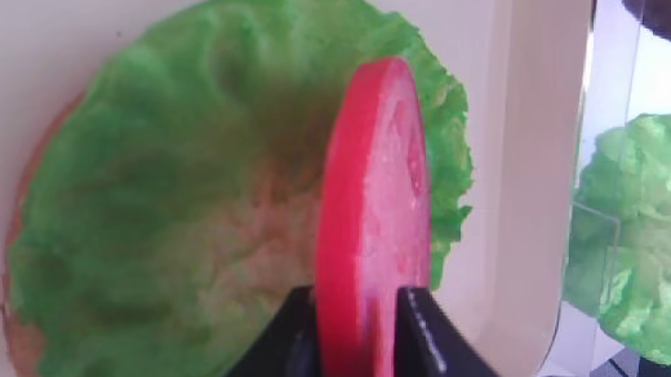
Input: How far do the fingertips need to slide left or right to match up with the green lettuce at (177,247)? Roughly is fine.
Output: 4 cm left
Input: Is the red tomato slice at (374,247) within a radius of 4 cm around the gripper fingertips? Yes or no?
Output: yes
